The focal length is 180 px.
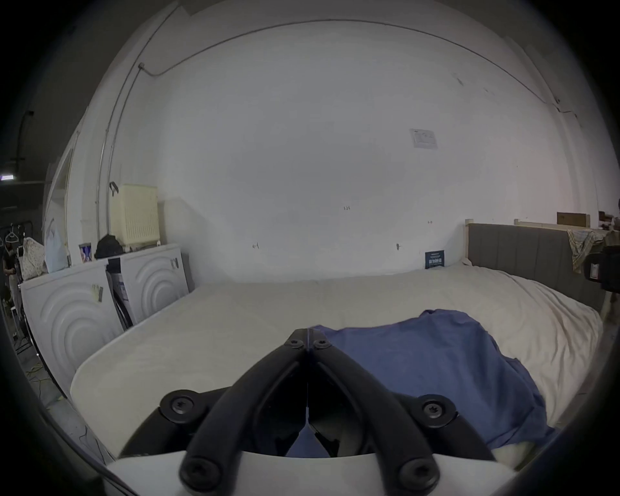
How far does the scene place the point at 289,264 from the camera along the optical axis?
1.25m

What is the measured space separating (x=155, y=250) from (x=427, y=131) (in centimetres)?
211.2

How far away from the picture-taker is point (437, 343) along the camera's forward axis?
41.1 centimetres

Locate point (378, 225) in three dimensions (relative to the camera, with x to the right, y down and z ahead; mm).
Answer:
(458, -160, 1171)

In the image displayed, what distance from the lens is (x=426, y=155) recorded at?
1.07 m

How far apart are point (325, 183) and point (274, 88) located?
3.022 feet

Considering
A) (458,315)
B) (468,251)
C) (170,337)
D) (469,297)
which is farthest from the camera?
(468,251)

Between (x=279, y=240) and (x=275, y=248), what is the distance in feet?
0.18

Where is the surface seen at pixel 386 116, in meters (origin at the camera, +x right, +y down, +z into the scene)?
(0.560, -0.980, 1.053)

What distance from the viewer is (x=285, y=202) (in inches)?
47.28

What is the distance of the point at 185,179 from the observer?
1.23 m

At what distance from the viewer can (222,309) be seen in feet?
2.59

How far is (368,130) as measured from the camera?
1.08 m

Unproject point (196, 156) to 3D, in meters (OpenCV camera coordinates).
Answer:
(-0.935, -0.764, 1.199)

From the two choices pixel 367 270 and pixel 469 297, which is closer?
pixel 469 297

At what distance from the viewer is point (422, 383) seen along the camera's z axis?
29.5 centimetres

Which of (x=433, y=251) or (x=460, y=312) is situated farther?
(x=433, y=251)

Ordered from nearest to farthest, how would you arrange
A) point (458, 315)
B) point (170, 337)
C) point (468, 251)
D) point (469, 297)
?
point (458, 315)
point (170, 337)
point (469, 297)
point (468, 251)

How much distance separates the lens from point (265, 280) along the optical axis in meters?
1.28

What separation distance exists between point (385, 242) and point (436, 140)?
36.48 inches

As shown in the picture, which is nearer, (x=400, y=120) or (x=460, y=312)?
(x=460, y=312)

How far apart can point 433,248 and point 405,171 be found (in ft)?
1.93

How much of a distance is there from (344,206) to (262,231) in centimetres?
57.9
